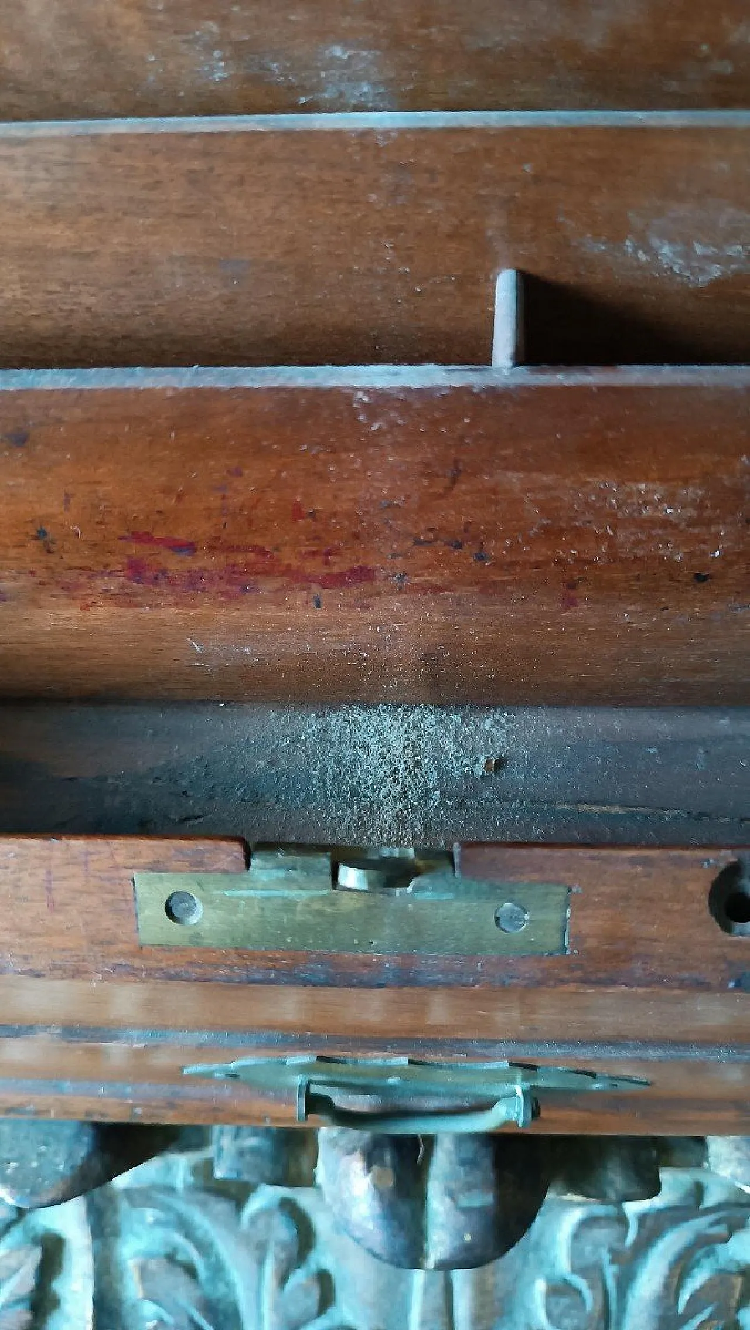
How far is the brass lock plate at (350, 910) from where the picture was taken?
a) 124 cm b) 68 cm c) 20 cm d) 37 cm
c
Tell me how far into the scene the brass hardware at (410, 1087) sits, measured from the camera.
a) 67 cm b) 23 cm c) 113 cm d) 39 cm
b
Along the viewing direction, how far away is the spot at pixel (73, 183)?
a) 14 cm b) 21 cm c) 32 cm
b
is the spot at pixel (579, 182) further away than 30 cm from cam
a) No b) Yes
a
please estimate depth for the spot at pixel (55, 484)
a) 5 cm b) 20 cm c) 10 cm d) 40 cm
b
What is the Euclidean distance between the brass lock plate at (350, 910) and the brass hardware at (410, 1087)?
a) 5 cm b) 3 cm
a
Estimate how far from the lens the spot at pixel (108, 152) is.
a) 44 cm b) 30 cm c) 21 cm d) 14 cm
c
